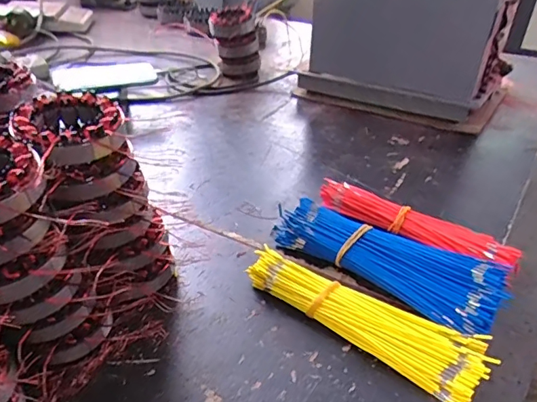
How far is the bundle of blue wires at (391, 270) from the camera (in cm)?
52.1
